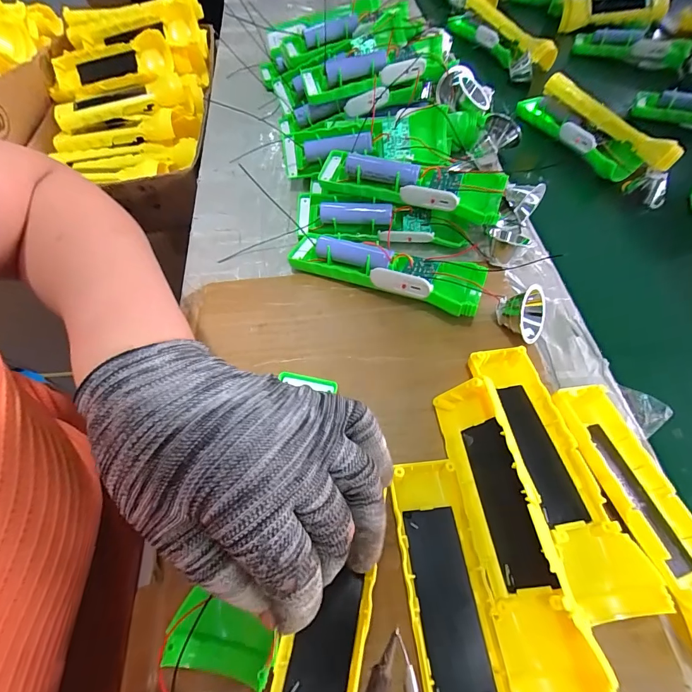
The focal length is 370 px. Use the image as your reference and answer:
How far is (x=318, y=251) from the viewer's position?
319mm

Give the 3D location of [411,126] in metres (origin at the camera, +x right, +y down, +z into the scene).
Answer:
(0.063, -0.210, 0.359)

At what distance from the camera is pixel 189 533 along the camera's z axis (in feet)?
0.494

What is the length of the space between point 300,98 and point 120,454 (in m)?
0.430

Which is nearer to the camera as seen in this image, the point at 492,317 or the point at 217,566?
the point at 217,566

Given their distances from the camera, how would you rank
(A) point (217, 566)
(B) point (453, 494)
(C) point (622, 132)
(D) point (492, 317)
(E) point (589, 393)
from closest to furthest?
(A) point (217, 566) → (B) point (453, 494) → (E) point (589, 393) → (D) point (492, 317) → (C) point (622, 132)

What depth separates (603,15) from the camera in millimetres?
590

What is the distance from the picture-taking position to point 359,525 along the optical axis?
7.15 inches

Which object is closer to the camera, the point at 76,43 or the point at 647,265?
the point at 76,43

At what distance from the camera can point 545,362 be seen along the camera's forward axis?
0.290 metres

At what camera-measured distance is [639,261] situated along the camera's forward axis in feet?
2.110

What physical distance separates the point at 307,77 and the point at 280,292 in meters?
0.253

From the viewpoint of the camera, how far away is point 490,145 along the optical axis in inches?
15.38

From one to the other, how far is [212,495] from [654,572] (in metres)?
0.225

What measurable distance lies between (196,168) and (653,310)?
2.586 feet

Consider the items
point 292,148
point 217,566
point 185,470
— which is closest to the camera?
point 185,470

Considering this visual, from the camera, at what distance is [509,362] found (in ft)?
0.909

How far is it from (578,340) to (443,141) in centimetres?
23.0

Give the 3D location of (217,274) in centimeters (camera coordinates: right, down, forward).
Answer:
(-11.5, -6.4, 33.5)

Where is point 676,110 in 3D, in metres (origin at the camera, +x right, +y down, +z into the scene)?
(0.412, -0.294, 0.467)

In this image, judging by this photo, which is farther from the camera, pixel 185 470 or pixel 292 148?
pixel 292 148

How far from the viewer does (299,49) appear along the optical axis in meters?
0.436

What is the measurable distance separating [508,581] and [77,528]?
0.233 m
